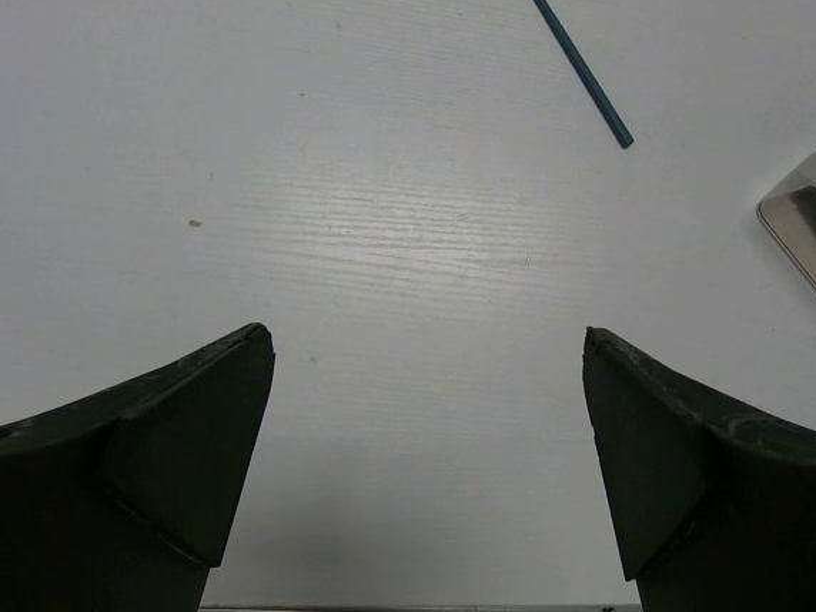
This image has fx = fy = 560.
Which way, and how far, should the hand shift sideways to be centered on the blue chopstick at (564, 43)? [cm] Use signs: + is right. 8.3
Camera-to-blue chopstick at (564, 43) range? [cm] 37.4
